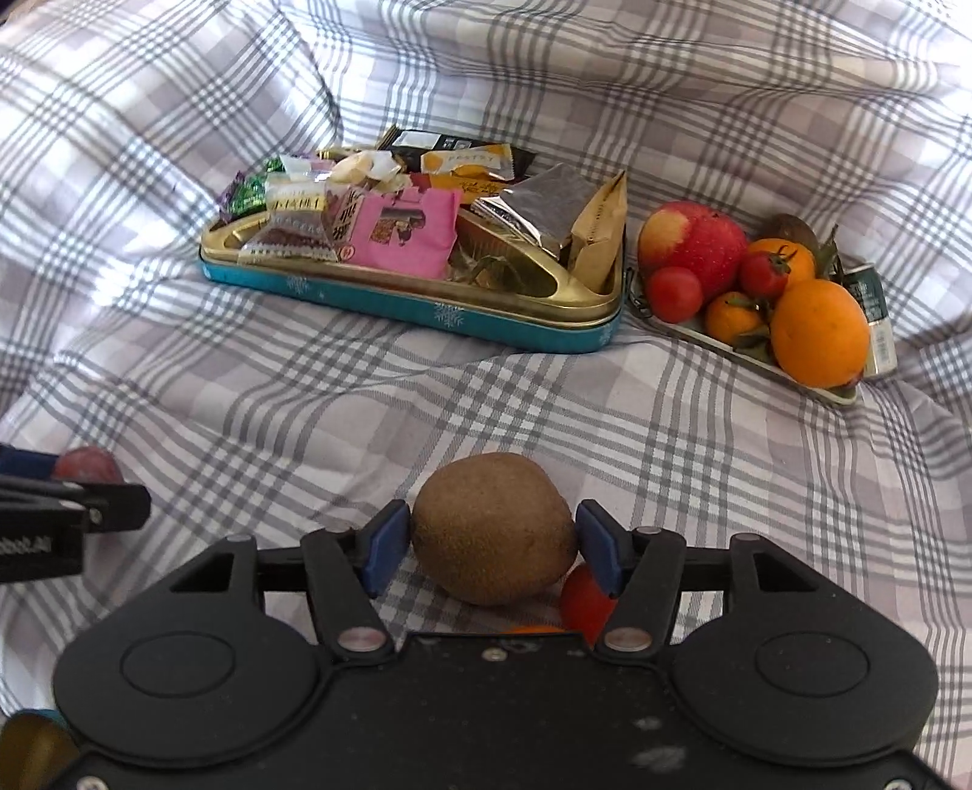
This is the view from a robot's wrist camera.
Does the brown kiwi at 494,536 stretch wider than 3 cm?
A: Yes
B: No
A
Let me check the distance from the small green can at 862,281 to the red tomato at 673,291.
A: 7.0 cm
B: 12.1 cm
C: 20.7 cm
C
Which one's further back, the small green can at 862,281 or the brown kiwi at 494,536?
A: the small green can
B: the brown kiwi
A
What depth would a depth sensor at the camera report for the red apple at 693,237?
A: 13.5 cm
B: 46.2 cm
C: 25.0 cm
D: 7.3 cm
C
What depth would a depth sensor at the camera report for the fruit tray at 842,396?
A: 50.1 cm
B: 24.7 cm
B
